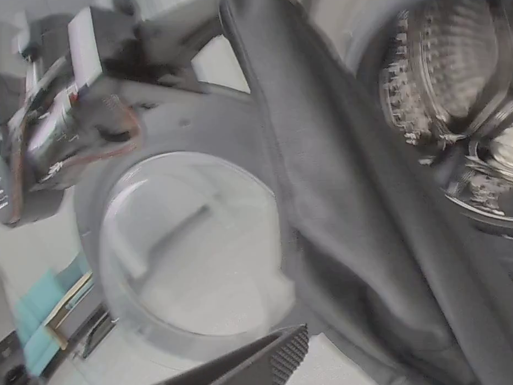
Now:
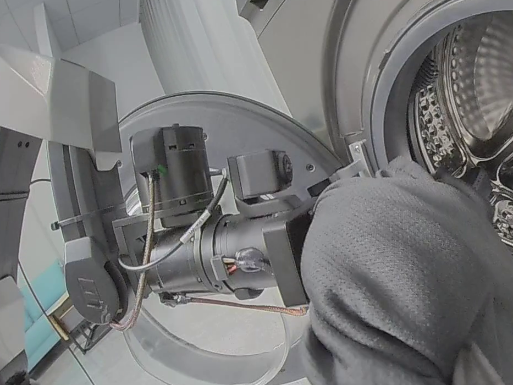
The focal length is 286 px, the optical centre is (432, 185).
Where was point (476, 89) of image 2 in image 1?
[450, 68]
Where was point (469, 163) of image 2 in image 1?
[446, 140]
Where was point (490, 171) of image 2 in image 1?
[466, 146]
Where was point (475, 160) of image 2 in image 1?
[452, 137]
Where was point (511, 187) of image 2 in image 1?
[486, 161]
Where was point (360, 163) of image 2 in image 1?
hidden
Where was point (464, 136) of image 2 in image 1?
[441, 113]
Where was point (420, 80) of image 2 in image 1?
[389, 59]
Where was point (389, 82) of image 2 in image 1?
[356, 59]
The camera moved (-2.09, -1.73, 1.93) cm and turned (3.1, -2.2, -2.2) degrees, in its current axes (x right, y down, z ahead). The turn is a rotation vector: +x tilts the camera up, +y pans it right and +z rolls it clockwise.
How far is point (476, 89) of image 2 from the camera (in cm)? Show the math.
In image 1: (450, 68)
Lens distortion: too large to triangulate
Depth by eye ≈ 53.6 cm
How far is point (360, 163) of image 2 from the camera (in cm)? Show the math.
In image 1: hidden, so can't triangulate
Depth by eye ≈ 34.4 cm
